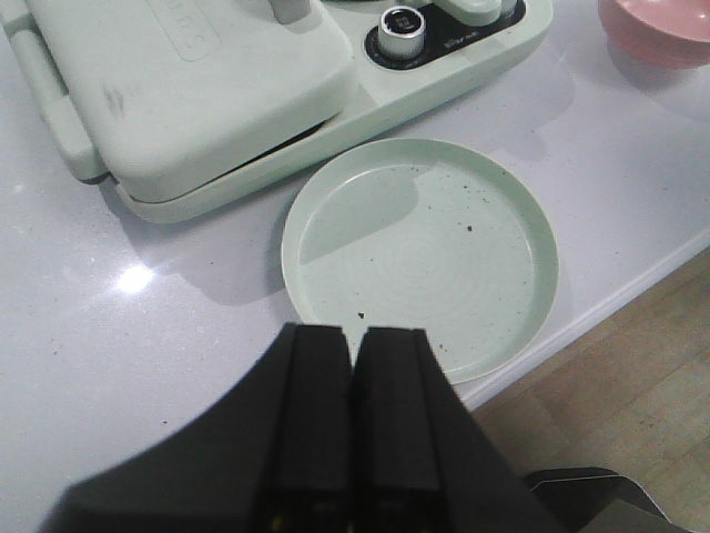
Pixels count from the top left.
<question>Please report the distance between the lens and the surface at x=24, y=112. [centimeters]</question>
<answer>About 43.7 centimeters.</answer>
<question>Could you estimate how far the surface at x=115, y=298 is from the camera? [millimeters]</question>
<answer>About 366 millimeters.</answer>
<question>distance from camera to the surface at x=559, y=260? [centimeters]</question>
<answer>About 38.4 centimeters.</answer>
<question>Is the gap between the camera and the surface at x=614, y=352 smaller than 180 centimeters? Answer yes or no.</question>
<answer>Yes.</answer>
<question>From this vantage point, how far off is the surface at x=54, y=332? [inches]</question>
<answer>About 13.9 inches.</answer>
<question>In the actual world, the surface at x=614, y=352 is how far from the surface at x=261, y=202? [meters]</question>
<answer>About 0.990 meters.</answer>
